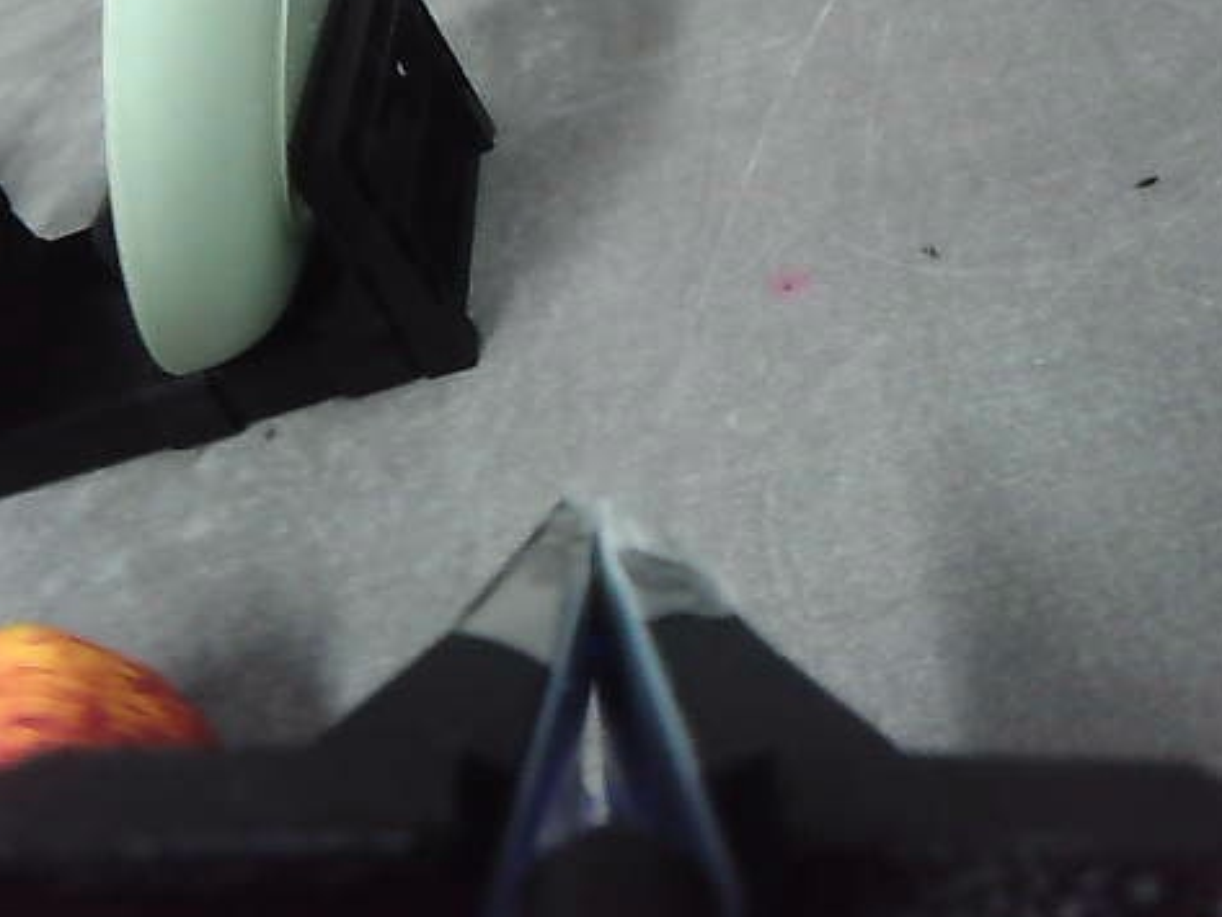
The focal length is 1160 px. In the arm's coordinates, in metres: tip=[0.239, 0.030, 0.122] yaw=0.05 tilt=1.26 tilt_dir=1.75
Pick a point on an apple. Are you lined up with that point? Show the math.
Apple: pixel (21, 690)
Where the gripper would land if lowered vertically: (814, 911)
Error right in the image ≈ -0.131 m
Error up in the image ≈ 0.034 m
Image right, in the arm's axes = (cos(yaw), sin(yaw)) = (cos(0.05), sin(0.05)) = (0.999, 0.050)
Image up, in the arm's axes = (-sin(yaw), cos(yaw)) = (-0.050, 0.999)
Move = error right × image right + error up × image up = -0.131 × (0.999, 0.050) + 0.034 × (-0.050, 0.999) = (-0.133, 0.027) m
New position = tip + move = (0.239, 0.030) + (-0.133, 0.027) = (0.106, 0.057) m
Distance to move = √((-0.133)² + 0.027²) = 0.136 m
Lined up (within 0.02 m)? 0.136 ≥ 0.02, so no
